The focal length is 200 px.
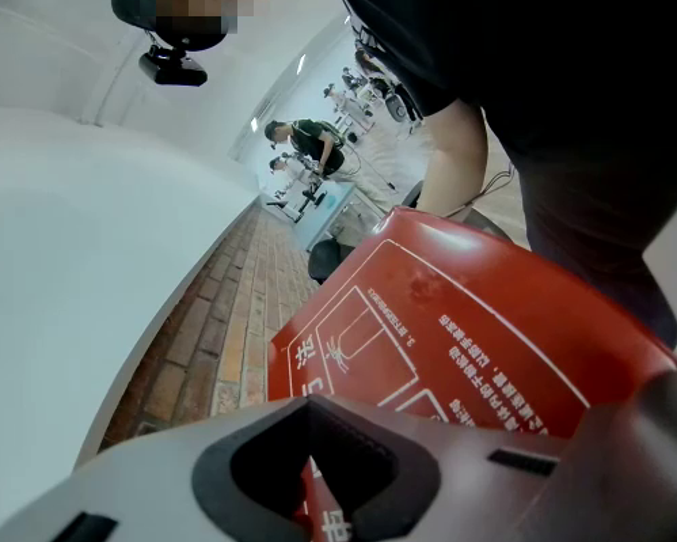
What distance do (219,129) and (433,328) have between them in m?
3.601

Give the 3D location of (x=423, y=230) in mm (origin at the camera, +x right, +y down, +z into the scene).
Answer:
(62, -30, 145)

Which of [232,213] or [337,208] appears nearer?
[232,213]

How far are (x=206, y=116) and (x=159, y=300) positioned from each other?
11.224ft

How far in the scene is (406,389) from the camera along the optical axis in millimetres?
98

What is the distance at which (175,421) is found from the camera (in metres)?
0.207

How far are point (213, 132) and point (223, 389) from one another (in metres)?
3.476

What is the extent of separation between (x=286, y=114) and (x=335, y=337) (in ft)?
13.777

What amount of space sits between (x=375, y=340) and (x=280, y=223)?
2.648 metres

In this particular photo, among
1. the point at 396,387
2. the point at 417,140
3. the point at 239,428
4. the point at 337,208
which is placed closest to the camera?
the point at 239,428

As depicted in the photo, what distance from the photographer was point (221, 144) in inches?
99.53

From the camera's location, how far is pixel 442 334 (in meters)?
0.104

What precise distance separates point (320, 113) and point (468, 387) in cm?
430.8

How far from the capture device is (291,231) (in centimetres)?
256.5

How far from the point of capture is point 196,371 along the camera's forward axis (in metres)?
0.312

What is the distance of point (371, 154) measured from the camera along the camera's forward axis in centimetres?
337.2

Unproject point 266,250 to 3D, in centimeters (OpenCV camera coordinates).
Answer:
(-46.4, -14.0, 126.7)

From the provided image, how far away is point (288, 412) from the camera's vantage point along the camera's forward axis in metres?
0.075

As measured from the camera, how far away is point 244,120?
2.486 meters

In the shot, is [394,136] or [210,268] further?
[394,136]

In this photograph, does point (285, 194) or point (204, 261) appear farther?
point (285, 194)

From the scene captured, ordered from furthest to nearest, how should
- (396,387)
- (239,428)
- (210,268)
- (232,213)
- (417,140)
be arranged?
(417,140), (232,213), (210,268), (396,387), (239,428)

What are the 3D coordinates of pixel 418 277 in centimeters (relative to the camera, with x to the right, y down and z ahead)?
(5.2, 0.4, 12.9)
